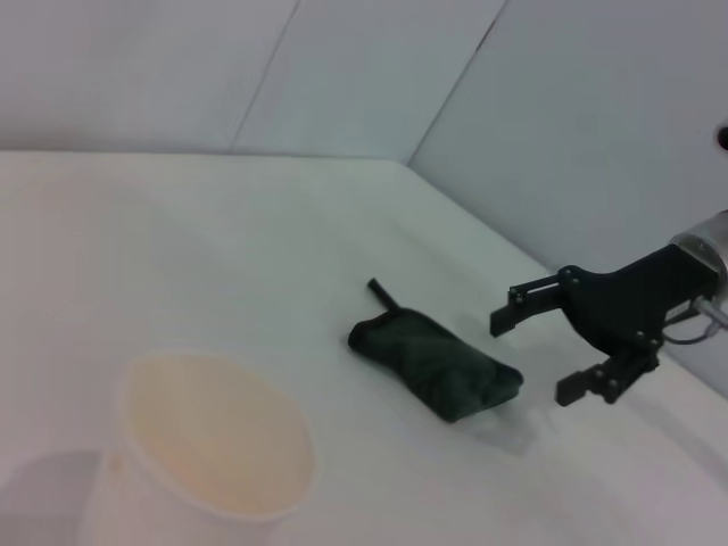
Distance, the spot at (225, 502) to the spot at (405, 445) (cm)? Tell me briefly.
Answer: ~13.8 cm
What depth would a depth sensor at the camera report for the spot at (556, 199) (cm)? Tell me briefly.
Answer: Roughly 90.0 cm.
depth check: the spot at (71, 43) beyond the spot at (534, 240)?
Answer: no
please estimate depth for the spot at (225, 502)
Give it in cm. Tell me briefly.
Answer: Close to 31.5 cm.
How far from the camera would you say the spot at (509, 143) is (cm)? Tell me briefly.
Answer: It's about 92.7 cm away.
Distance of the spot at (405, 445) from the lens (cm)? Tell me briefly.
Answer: 42.1 cm or so.
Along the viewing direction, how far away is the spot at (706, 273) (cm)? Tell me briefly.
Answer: Its depth is about 48.2 cm.
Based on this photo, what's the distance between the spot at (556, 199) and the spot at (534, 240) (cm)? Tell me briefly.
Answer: My estimate is 6.1 cm.
